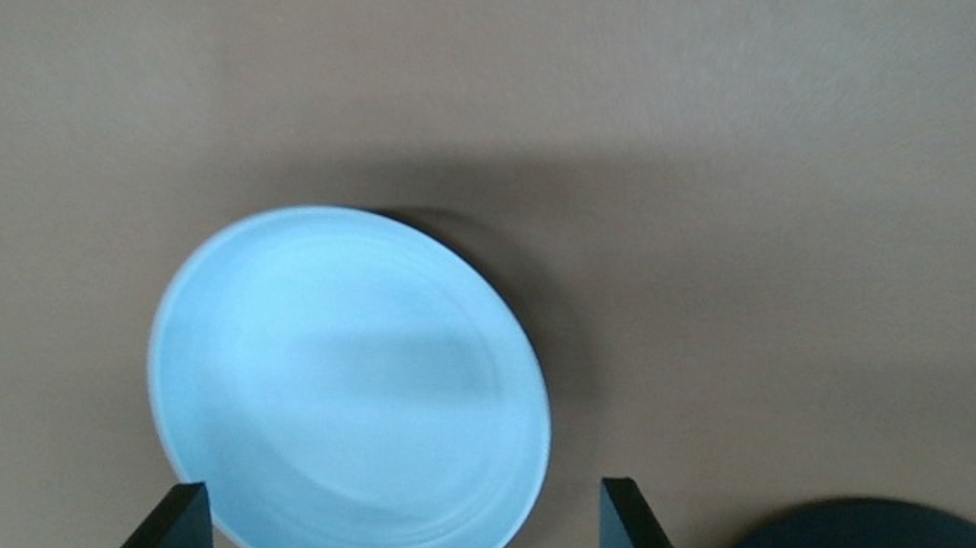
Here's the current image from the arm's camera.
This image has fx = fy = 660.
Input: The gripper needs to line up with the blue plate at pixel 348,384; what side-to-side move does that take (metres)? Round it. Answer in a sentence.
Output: Seen from the wrist camera, the blue plate at pixel 348,384 is offset from the fingertips by 0.04 metres to the left.
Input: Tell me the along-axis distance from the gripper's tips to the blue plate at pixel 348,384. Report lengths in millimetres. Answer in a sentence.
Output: The forward distance from the fingertips along the gripper's pointing direction to the blue plate at pixel 348,384 is 164 millimetres.
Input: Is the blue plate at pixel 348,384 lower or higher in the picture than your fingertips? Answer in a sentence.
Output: The blue plate at pixel 348,384 is higher in the picture.
